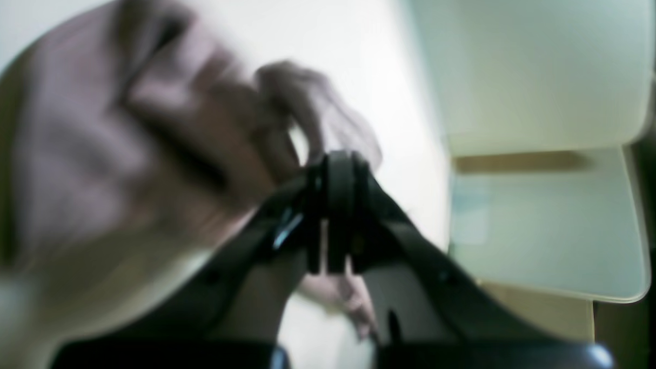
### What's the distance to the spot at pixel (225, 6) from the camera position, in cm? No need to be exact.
Around 23 centimeters.

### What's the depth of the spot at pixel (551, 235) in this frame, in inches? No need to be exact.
Around 31 inches.

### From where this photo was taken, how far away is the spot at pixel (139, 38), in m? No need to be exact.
Around 0.16 meters.

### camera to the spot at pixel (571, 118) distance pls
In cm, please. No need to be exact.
Around 70 centimeters.

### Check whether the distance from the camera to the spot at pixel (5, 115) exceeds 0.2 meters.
Nope.

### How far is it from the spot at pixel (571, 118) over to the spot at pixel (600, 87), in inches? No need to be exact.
Around 4 inches.

